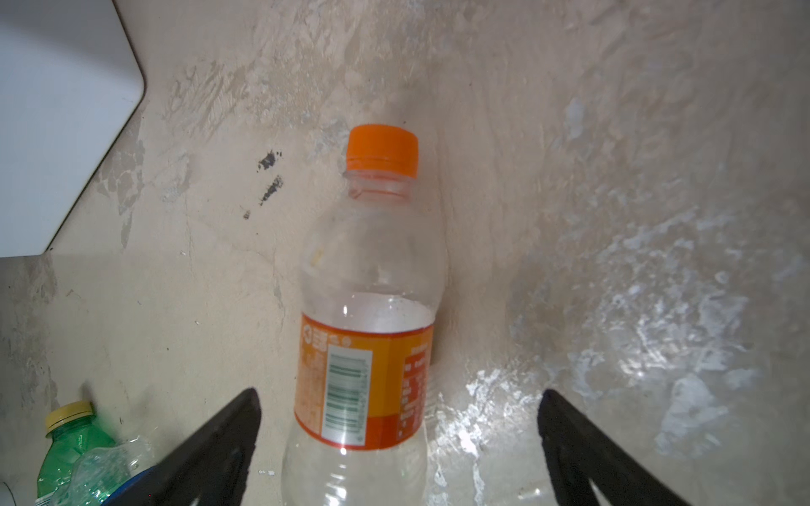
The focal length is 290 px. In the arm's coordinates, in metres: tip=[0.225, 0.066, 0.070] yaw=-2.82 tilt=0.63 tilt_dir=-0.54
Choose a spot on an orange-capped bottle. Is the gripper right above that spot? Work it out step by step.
Orange-capped bottle: pixel (381, 380)
Spot straight below the gripper: (419, 385)
Error right in the picture: about -0.011 m
Error up in the picture: about 0.005 m
Picture right, in the arm's axes = (cos(yaw), sin(yaw)) = (cos(-2.82), sin(-2.82)) = (-0.949, -0.316)
Picture up, in the arm's axes = (-sin(yaw), cos(yaw)) = (0.316, -0.949)
Move = error right * picture right + error up * picture up = -0.011 * (-0.949, -0.316) + 0.005 * (0.316, -0.949) = (0.012, -0.001) m
Goal = tip + move = (0.225, 0.066) + (0.012, -0.001) = (0.237, 0.065) m
Length of the move = sqrt(0.012^2 + (-0.001)^2) = 0.012 m
Lined up (within 0.02 m)? 0.012 < 0.02, so yes
